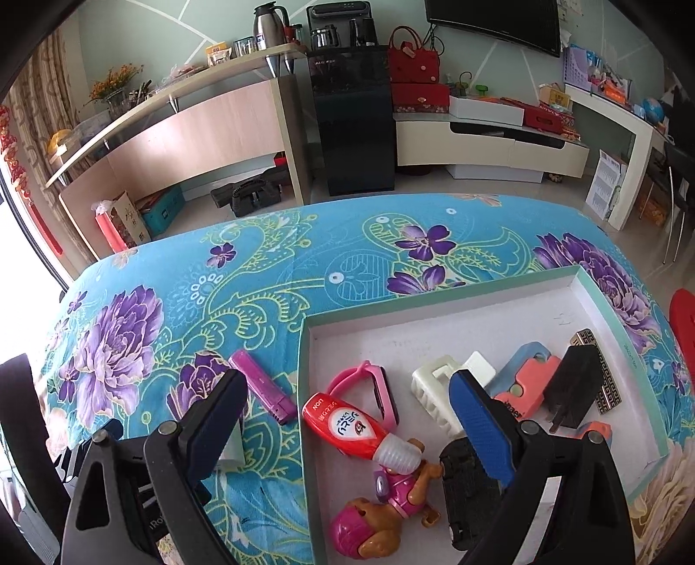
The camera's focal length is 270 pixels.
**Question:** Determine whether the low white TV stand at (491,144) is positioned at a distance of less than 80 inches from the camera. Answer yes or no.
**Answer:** yes

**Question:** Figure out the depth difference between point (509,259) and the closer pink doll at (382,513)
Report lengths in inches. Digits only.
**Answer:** 5.7

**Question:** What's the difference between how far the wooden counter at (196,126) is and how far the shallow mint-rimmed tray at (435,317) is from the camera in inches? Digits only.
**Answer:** 30.2

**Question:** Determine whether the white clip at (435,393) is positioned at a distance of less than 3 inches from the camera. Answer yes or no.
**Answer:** no

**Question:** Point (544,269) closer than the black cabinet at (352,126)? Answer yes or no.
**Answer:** yes

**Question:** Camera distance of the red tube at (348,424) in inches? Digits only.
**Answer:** 5.6

